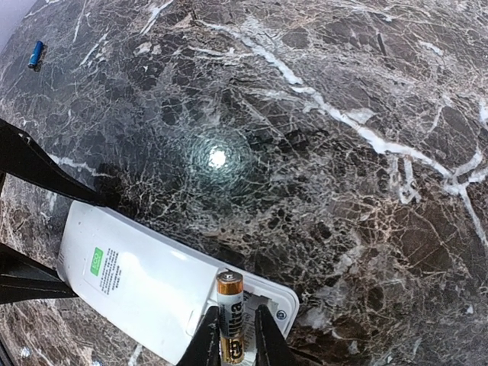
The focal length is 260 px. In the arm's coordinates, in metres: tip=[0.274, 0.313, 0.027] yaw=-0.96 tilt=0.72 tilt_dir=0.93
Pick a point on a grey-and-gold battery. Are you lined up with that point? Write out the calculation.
Grey-and-gold battery: at (229, 281)
Spot straight below the gripper: (237, 316)
Offset right in the picture ≈ 0.000 m
Offset up in the picture ≈ 0.015 m
Picture right, in the arm's axes = (cos(yaw), sin(yaw)) = (cos(-0.96), sin(-0.96)) = (0.574, -0.819)
Picture up, in the arm's axes = (-sin(yaw), cos(yaw)) = (0.819, 0.574)
Move = offset right × picture right + offset up × picture up = 0.000 × (0.574, -0.819) + 0.015 × (0.819, 0.574) = (0.012, 0.009) m
New position = tip + move = (0.274, 0.313) + (0.012, 0.009) = (0.286, 0.322) m
Distance to move = √(0.012² + 0.009²) = 0.015 m
Lined up (within 0.02 m)? 0.015 < 0.02, so yes
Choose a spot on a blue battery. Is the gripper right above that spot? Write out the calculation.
Blue battery: at (38, 49)
Spot straight below the gripper: (237, 316)
Offset right in the picture ≈ -0.265 m
Offset up in the picture ≈ 0.251 m
Picture right, in the arm's axes = (cos(yaw), sin(yaw)) = (cos(-0.96), sin(-0.96)) = (0.574, -0.819)
Picture up, in the arm's axes = (-sin(yaw), cos(yaw)) = (0.819, 0.574)
Move = offset right × picture right + offset up × picture up = -0.265 × (0.574, -0.819) + 0.251 × (0.819, 0.574) = (0.053, 0.361) m
New position = tip + move = (0.274, 0.313) + (0.053, 0.361) = (0.327, 0.674) m
Distance to move = √(0.053² + 0.361²) = 0.365 m
Lined up (within 0.02 m)? 0.365 ≥ 0.02, so no
